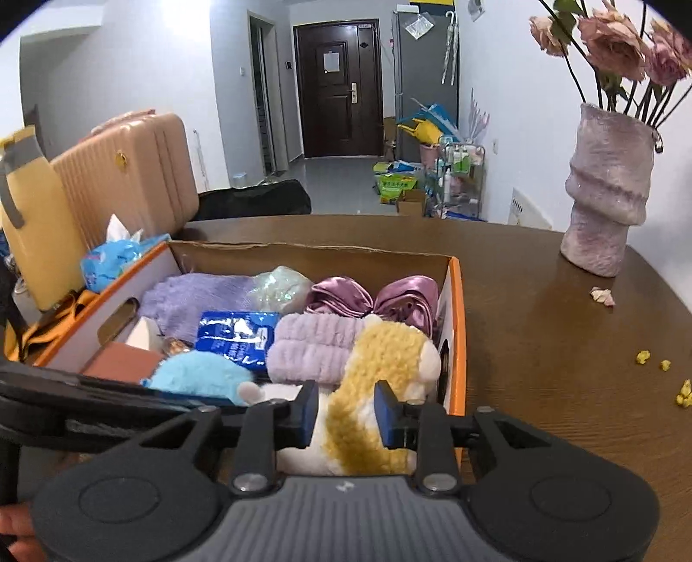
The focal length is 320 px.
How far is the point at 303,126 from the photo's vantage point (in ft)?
13.415

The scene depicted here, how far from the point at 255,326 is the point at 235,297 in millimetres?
64

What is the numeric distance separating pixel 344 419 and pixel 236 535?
0.124 meters

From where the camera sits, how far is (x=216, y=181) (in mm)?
2534

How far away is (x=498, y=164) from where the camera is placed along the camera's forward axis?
1415mm

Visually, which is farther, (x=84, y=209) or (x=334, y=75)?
(x=334, y=75)

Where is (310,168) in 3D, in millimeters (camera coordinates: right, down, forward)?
(-477, -1867, 3866)

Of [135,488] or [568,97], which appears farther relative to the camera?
[568,97]

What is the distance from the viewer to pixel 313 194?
2.988 meters

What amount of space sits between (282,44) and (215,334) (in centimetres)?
454.2

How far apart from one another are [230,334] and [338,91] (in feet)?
15.248

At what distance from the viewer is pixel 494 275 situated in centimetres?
37.2

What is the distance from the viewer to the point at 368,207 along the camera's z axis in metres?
2.601

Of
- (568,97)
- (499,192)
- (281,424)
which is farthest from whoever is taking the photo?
(499,192)

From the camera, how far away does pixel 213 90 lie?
200.5cm

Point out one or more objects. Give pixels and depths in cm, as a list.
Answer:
- open cardboard box (456, 303): 21.9 cm
- lilac ribbed pouch (312, 346): 23.5 cm
- dark brown wooden table (541, 329): 29.2 cm
- yellow plush (381, 368): 17.8 cm
- lilac knitted cloth (186, 298): 29.7 cm
- blue packet (236, 335): 25.6 cm

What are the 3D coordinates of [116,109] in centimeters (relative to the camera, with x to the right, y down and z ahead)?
(-226.5, -199.4, 205.4)

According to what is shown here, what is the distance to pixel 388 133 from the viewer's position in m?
3.737
